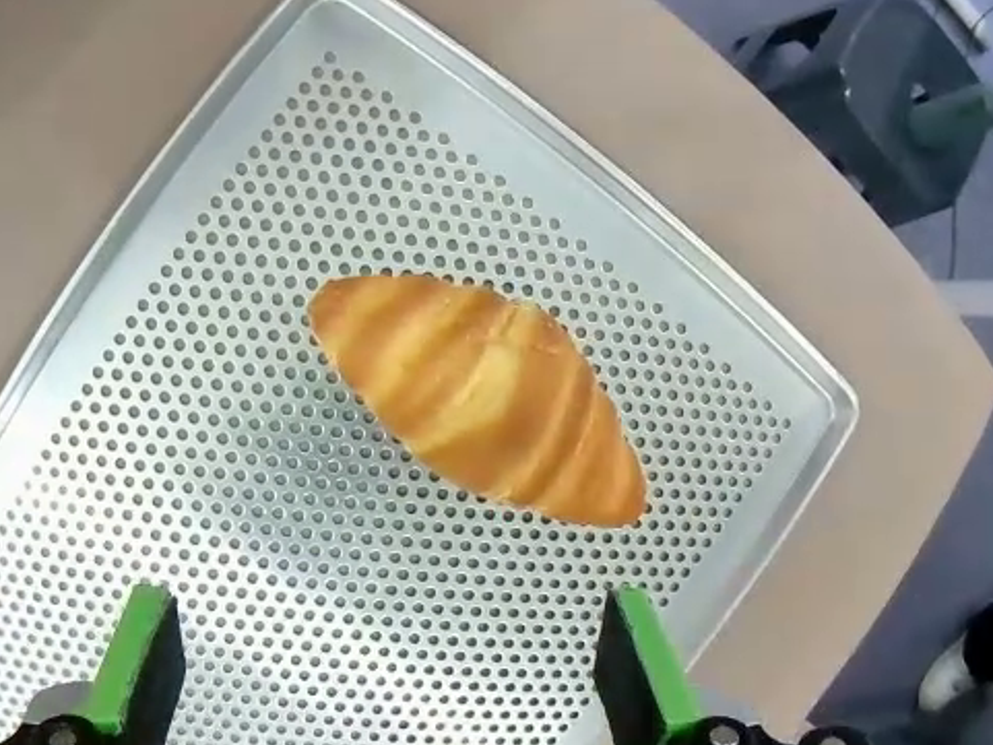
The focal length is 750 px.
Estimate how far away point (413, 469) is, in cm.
29.4
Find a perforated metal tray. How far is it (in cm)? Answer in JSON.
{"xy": [387, 706], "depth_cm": 30.3}
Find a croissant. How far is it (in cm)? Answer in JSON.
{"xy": [475, 376], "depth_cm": 24.2}
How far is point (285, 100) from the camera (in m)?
0.276
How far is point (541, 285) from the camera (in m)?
0.291
